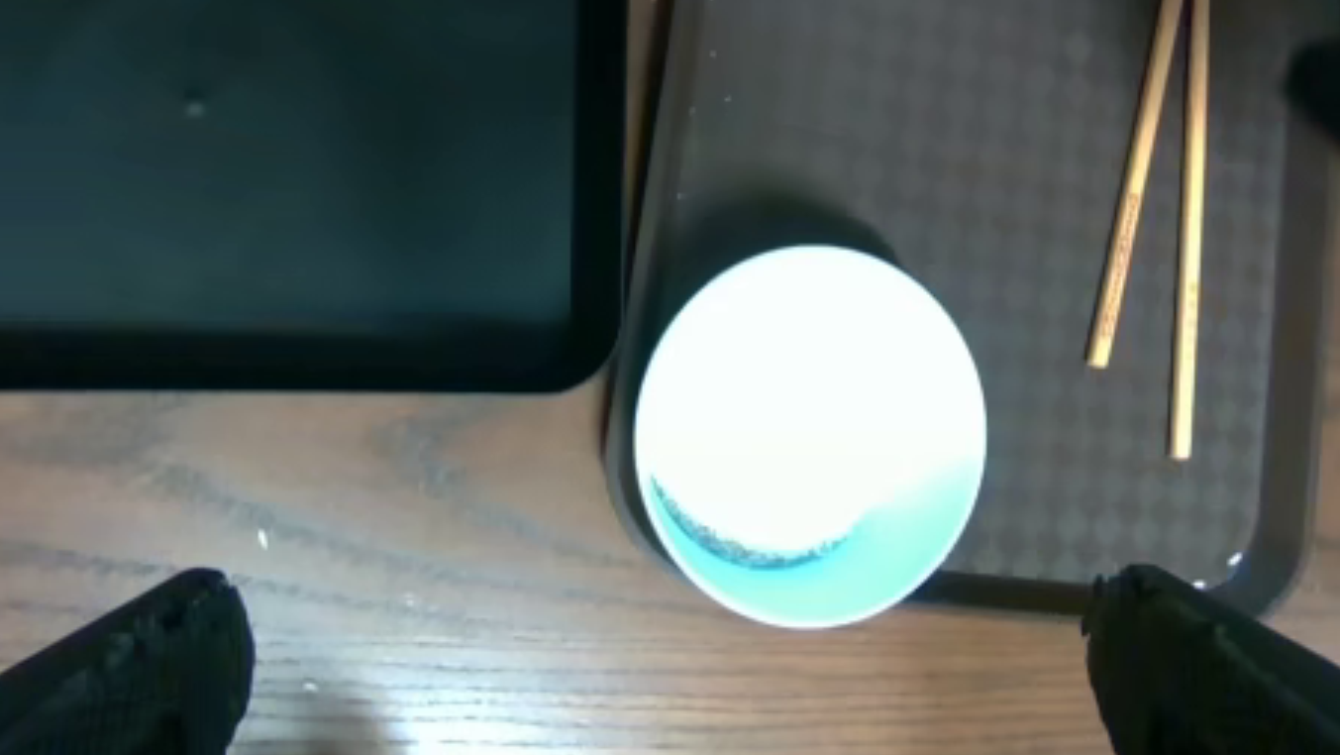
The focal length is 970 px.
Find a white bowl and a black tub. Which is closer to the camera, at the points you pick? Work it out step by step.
White bowl: at (812, 405), depth ≈ 34.3 cm
Black tub: at (164, 19), depth ≈ 30.8 cm
Depths: 30.8 < 34.3
Closer: black tub
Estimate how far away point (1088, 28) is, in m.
0.399
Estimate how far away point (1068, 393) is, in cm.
38.3
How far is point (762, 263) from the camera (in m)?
0.315
